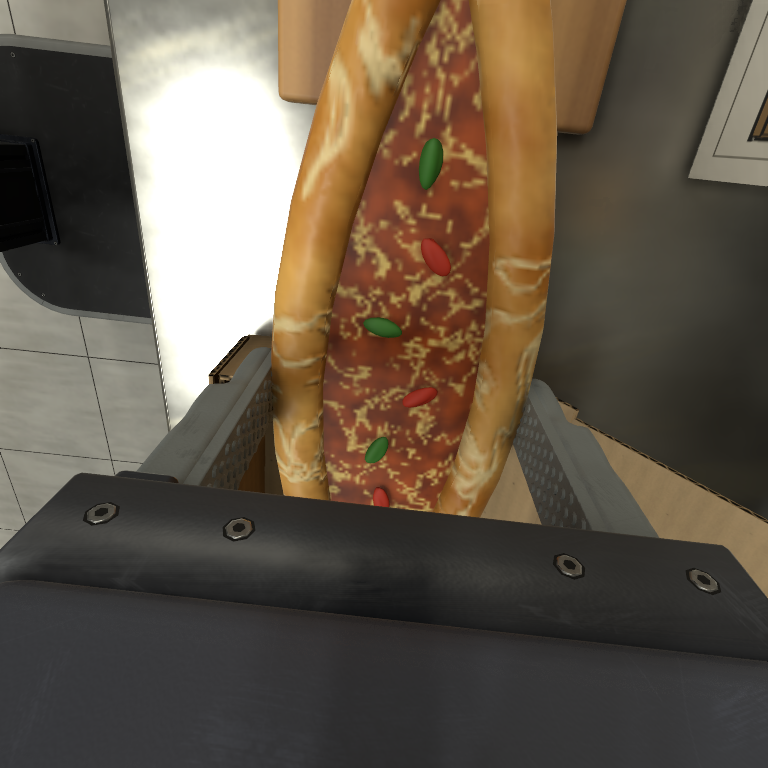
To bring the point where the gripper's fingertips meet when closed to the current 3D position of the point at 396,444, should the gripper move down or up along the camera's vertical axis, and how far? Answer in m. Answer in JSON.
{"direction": "down", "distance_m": 0.020}

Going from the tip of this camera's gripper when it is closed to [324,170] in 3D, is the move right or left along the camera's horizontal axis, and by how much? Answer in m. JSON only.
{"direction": "left", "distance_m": 0.020}

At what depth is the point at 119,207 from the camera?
2.774 feet

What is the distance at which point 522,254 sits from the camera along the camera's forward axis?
0.123m

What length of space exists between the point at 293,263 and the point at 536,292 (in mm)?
69

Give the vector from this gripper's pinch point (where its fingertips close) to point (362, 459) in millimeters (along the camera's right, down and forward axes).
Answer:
(-13, 26, 2)

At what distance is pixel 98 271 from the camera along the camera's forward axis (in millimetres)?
903

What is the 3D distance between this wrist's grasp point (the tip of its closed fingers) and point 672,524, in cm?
13.0

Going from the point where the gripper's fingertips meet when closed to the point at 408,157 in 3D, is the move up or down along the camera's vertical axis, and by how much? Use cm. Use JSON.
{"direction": "up", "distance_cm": 6.1}

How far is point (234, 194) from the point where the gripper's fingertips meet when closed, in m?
0.129

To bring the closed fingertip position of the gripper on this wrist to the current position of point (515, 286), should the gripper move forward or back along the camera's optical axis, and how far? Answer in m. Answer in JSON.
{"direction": "back", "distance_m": 0.036}

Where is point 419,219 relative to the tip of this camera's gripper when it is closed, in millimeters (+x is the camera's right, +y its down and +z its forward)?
(5, -47, -37)

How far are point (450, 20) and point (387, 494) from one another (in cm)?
14.4

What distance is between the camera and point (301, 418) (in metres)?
0.151

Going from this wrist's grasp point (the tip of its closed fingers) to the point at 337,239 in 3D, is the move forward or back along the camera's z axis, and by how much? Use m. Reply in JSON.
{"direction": "back", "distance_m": 0.038}

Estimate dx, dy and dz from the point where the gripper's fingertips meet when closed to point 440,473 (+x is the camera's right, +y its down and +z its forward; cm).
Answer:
(1.6, 3.1, 0.4)

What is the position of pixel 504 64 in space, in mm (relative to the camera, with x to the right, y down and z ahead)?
(28, -73, 105)

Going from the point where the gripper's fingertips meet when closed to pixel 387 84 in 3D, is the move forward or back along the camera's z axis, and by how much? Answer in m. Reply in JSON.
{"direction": "back", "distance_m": 0.055}

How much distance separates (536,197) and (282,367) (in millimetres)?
86

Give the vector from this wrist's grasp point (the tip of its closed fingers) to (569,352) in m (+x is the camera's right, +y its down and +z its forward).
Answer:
(0.094, -0.018, 0.080)
